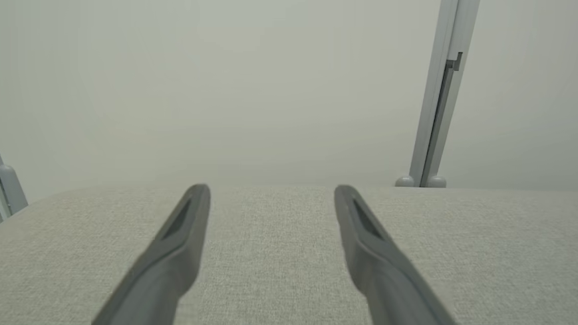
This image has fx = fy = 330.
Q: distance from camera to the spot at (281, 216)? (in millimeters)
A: 365 millimeters
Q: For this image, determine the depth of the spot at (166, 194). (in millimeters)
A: 427 millimeters
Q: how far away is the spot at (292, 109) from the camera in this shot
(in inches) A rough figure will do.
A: 27 inches
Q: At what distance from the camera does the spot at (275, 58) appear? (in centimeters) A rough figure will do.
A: 64 centimeters
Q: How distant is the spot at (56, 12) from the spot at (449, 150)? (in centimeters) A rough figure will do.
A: 86 centimeters
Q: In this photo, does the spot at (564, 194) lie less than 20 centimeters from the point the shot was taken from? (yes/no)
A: No
